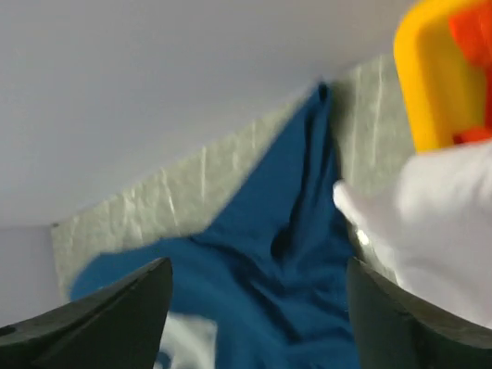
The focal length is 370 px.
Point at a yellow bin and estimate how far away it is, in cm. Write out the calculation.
Location: (443, 88)
Edge pixels: (399, 77), (482, 75)
Apparent size = √((482 - 399)² + (77 - 75)²) = 83 px
Actual size ≈ 4.2 cm
Distance from the camera = focal length × actual size / apparent size = 370 × 4.2 / 83 = 18.7 cm
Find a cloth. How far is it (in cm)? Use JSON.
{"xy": [259, 294], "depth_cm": 33.9}
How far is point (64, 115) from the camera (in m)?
0.284
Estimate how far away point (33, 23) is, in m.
0.174
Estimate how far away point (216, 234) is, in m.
0.380
